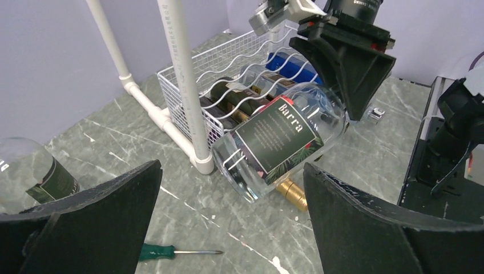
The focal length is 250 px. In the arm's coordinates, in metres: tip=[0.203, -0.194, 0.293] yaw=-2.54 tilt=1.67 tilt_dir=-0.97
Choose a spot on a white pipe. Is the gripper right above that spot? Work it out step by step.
White pipe: pixel (185, 91)
Going straight down, the gripper lands: below the picture
Gap right in the picture ≈ -0.078 m
Gap up in the picture ≈ 0.193 m
Picture right, in the arm's axes = (cos(yaw), sin(yaw)) = (cos(-2.54), sin(-2.54)) = (-0.824, -0.566)
Picture up, in the arm's axes = (-sin(yaw), cos(yaw)) = (0.566, -0.824)
Move = gap right · picture right + gap up · picture up = -0.078 · (-0.824, -0.566) + 0.193 · (0.566, -0.824) = (0.174, -0.115) m
Target = tip + move = (0.203, -0.194) + (0.174, -0.115) = (0.377, -0.309) m
Length of the move = √(0.174² + (-0.115)²) = 0.209 m
Lined up (within 0.02 m)? 0.209 ≥ 0.02, so no
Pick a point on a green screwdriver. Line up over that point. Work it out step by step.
Green screwdriver: pixel (154, 251)
Going straight down, the gripper lands: below the picture
Gap right in the picture ≈ -0.143 m
Gap up in the picture ≈ 0.048 m
Picture right, in the arm's axes = (cos(yaw), sin(yaw)) = (cos(-2.54), sin(-2.54)) = (-0.824, -0.566)
Picture up, in the arm's axes = (-sin(yaw), cos(yaw)) = (0.566, -0.824)
Move = gap right · picture right + gap up · picture up = -0.143 · (-0.824, -0.566) + 0.048 · (0.566, -0.824) = (0.145, 0.041) m
Target = tip + move = (0.203, -0.194) + (0.145, 0.041) = (0.348, -0.153) m
Length of the move = √(0.145² + 0.041²) = 0.151 m
Lined up before the move (within 0.02 m)? 0.151 ≥ 0.02, so no
